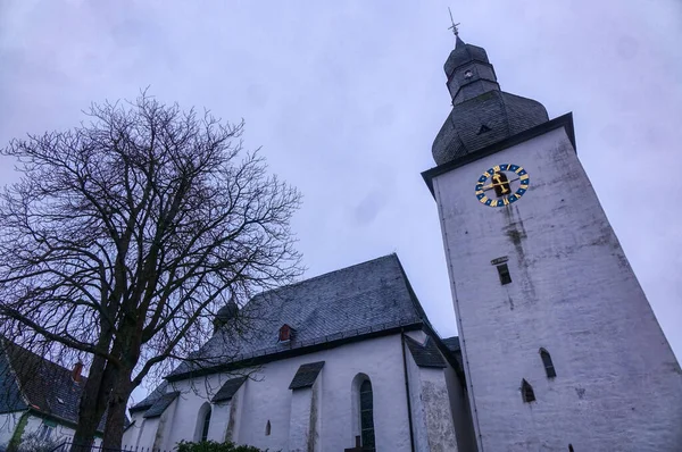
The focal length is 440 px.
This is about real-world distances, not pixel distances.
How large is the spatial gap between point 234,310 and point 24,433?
1692 centimetres

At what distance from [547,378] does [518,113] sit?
33.3 feet

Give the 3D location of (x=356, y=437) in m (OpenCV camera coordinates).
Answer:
(0.41, 5.68, 11.71)

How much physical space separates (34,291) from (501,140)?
48.6 ft

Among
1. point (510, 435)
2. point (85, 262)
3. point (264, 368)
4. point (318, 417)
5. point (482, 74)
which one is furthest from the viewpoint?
point (482, 74)

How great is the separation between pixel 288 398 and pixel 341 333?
2718 mm

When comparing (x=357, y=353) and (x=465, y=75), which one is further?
(x=465, y=75)

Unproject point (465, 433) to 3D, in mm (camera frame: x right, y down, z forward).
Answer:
(3967, 6611, 13938)

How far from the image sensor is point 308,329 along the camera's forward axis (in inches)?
635

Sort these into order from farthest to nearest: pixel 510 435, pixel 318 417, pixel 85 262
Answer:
pixel 318 417
pixel 510 435
pixel 85 262

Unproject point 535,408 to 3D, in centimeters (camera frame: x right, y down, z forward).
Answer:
(497, 465, 1114)

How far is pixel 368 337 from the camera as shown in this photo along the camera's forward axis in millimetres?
14023

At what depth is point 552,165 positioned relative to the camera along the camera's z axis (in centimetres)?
1471

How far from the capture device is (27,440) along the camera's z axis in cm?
1911

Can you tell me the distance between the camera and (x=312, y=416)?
1296 cm

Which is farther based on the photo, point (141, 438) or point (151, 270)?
point (141, 438)

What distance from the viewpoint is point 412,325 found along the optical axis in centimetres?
1343

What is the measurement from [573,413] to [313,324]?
8871mm

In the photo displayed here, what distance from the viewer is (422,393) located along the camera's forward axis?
1178cm

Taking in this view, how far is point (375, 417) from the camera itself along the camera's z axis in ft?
41.5

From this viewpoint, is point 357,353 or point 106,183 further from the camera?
point 357,353

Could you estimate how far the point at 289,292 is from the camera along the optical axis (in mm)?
20203

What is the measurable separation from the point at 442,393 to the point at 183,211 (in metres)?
8.32
